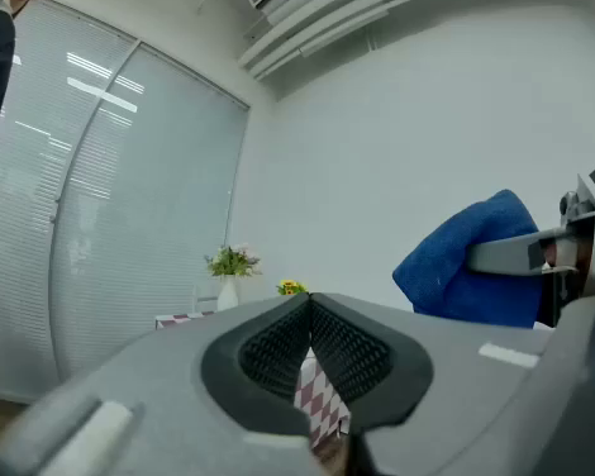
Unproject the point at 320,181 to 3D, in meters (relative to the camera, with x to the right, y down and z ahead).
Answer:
(0.154, -0.370, 1.208)

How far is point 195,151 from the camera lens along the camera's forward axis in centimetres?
115.7

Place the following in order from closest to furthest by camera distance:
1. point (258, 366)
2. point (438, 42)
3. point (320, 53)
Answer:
point (258, 366), point (438, 42), point (320, 53)

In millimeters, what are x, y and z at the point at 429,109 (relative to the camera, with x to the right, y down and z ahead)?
(729, -676, 752)

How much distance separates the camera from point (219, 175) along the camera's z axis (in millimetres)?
1319

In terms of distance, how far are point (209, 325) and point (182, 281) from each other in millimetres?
1317

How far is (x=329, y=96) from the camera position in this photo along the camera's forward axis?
3.958ft

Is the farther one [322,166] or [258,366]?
[322,166]

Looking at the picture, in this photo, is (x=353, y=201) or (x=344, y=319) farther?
(x=353, y=201)

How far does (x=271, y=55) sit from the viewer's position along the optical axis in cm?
115.9

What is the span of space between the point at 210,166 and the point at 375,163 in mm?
1124

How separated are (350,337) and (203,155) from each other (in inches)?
57.46

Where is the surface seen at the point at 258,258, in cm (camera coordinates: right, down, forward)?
(-18.0, 10.0, 89.7)

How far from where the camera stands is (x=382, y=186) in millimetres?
944

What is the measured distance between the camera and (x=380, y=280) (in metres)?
0.93

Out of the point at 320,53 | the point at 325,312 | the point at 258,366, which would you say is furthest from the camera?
the point at 320,53

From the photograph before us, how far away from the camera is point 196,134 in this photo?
45.07 inches

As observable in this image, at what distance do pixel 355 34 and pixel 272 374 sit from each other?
85.11 inches

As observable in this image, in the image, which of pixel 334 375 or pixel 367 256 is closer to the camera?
pixel 334 375

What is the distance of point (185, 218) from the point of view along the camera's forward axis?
3.801 feet

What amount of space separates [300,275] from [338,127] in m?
1.04

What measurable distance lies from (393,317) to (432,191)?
95.5 cm

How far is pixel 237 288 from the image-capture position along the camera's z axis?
1.50 meters
